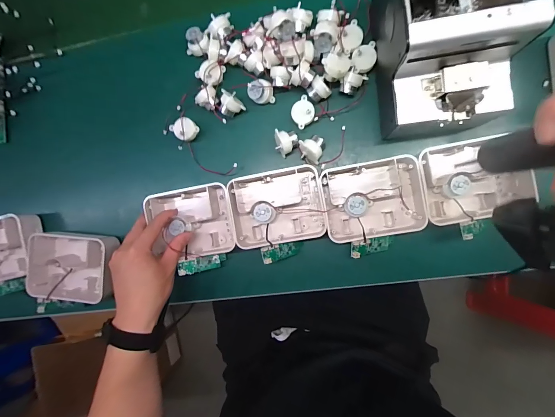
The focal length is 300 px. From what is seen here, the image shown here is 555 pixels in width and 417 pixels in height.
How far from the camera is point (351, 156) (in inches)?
17.03

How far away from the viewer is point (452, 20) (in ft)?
0.895

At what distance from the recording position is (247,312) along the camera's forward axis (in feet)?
1.863

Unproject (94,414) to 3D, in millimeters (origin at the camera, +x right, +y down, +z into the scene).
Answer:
(-222, 249, 360)

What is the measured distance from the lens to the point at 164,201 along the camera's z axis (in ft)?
1.530

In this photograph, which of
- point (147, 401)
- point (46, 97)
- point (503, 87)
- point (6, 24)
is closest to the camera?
point (503, 87)

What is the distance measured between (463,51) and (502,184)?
194 mm

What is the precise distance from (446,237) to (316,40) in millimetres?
340

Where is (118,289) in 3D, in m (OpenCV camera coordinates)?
(-0.198, 0.100, 0.370)

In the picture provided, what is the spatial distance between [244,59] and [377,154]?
0.235 metres

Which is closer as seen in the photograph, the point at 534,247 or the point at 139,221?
the point at 534,247

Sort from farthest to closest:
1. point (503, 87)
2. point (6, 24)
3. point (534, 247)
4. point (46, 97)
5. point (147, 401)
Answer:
point (46, 97) → point (6, 24) → point (147, 401) → point (503, 87) → point (534, 247)

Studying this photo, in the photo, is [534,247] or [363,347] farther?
[363,347]

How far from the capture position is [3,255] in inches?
19.94

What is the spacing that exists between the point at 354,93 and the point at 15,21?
1.766ft

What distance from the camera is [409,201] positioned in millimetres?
416

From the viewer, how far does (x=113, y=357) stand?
14.35 inches

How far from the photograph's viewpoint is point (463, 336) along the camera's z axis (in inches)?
42.82

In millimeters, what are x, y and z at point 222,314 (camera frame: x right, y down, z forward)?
(-114, 220, 617)

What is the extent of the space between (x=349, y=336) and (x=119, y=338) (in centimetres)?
34.1

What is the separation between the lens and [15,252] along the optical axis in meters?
0.509

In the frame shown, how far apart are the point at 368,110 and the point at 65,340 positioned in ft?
3.789

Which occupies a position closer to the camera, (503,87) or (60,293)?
(503,87)
